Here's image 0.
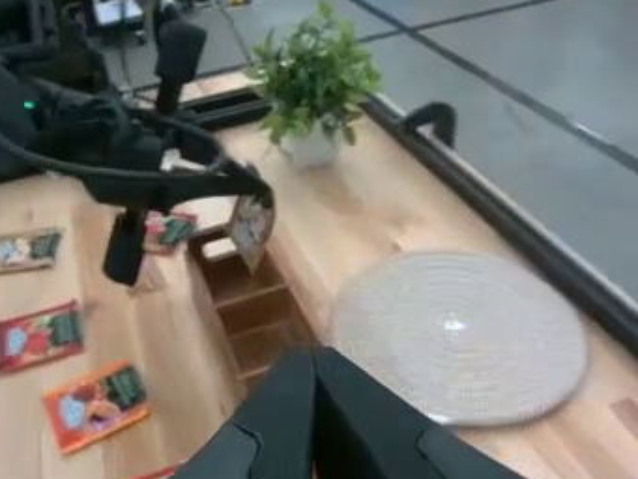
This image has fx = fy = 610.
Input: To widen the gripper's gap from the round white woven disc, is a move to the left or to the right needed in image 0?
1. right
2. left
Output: 2
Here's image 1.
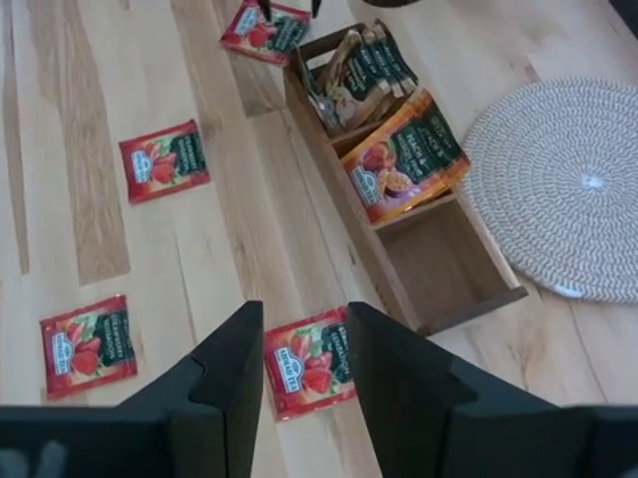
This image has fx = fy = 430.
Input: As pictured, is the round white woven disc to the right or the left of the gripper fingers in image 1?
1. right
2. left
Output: 1
